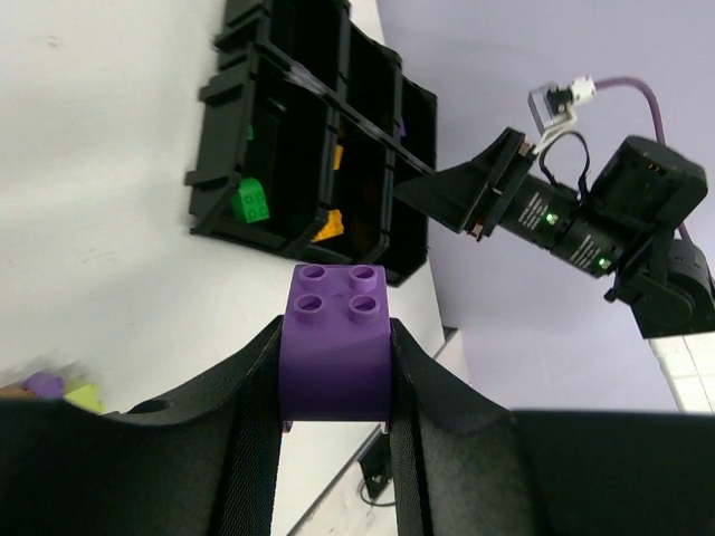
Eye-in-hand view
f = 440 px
How far away does the point at <199, 150> sit from the point where this was shot?
a) 17.3in
b) 48.7in
c) 29.0in
d) 10.3in
a

Which is farther from the spot the photo was taken from, the point at <704, 369> or the point at <544, 365>?
a) the point at <704, 369>
b) the point at <544, 365>
b

How far into the scene is the point at <154, 268>, counting from the camera?
a) 7.9in
b) 15.8in
b

Quick one: depth of the point at <55, 203>?
a) 7.7in
b) 23.0in
c) 13.3in
c

Tell me how far into the scene the point at <674, 220> sits, measured from the camera.
a) 37.5in
b) 63.6in
c) 13.1in
d) 22.1in
c

Please determine how far apart the point at <55, 203> and the point at <69, 233> are.
1.0in.

How distant is the point at <199, 150> from the point at <674, 220>?
a) 16.7in
b) 37.1in
c) 24.9in
d) 11.2in
a

